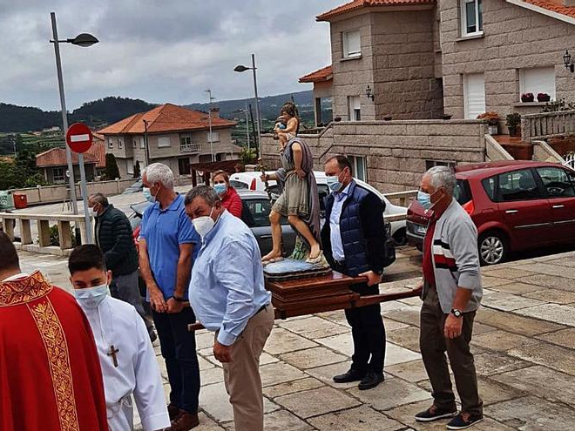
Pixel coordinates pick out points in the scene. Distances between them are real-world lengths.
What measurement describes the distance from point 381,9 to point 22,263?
60.1 feet

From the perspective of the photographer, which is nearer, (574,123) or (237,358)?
(237,358)

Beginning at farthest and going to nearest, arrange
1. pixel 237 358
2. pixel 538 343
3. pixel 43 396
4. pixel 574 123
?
1. pixel 574 123
2. pixel 538 343
3. pixel 237 358
4. pixel 43 396

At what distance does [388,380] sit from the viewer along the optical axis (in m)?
7.37

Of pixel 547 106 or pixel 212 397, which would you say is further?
pixel 547 106

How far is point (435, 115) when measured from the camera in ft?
110

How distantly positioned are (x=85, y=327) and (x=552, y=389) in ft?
14.8

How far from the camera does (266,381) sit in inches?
299

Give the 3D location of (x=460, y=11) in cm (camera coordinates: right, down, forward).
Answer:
(597, -704, 2865)

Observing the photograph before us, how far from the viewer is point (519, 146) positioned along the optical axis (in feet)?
65.5

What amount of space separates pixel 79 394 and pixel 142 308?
6153 mm

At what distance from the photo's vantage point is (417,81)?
33036 millimetres

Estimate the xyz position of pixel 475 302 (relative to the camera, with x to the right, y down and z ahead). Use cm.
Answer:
(134, 62, 594)

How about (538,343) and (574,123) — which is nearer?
(538,343)

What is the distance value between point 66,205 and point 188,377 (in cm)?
4852

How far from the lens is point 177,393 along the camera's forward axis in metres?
6.82

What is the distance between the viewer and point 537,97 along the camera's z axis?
25073mm

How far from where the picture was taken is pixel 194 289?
5721mm

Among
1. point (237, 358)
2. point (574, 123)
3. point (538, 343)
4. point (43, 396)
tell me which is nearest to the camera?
point (43, 396)

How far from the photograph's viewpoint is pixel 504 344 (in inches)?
327

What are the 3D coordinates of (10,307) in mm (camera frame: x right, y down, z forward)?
(-1185, 396, 3509)

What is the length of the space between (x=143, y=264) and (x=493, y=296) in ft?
16.9

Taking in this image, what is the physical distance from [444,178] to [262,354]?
3310 millimetres
